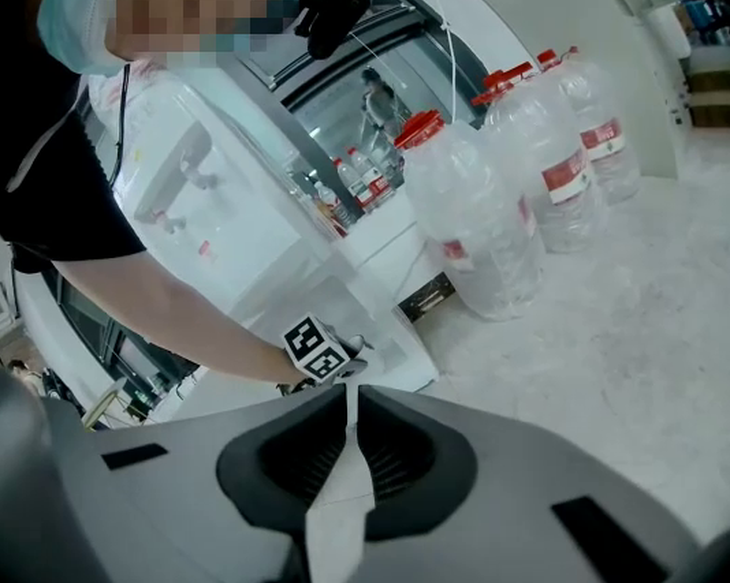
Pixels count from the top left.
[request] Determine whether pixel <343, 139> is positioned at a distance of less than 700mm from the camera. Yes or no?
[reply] no
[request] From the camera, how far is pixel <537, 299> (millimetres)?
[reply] ~448mm
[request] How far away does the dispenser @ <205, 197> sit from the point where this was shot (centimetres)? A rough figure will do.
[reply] ~31cm
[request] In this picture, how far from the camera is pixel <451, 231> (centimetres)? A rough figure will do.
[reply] ~42cm
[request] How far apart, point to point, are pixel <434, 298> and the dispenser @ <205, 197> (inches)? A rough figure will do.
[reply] ~28in
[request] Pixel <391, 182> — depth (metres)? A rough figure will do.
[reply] ~0.88m
